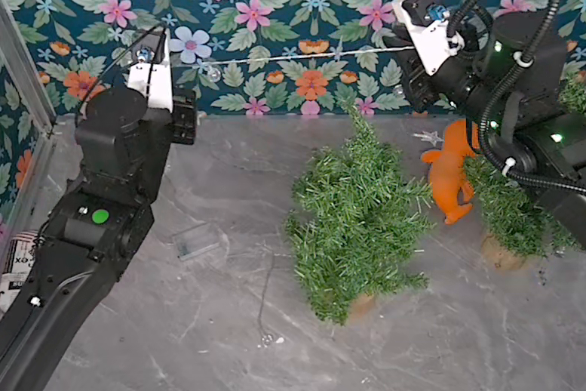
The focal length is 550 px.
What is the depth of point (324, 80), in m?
1.190
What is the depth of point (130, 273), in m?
0.995
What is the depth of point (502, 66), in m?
0.526
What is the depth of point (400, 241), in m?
0.751
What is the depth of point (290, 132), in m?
1.234
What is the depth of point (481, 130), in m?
0.556
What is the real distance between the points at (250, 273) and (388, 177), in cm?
40.5
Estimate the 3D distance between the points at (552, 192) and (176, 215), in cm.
72.7
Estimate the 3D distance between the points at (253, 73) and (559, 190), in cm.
78.7
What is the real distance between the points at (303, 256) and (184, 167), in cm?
47.8
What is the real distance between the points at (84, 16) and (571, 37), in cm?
95.8
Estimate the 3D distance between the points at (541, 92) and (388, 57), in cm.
64.4
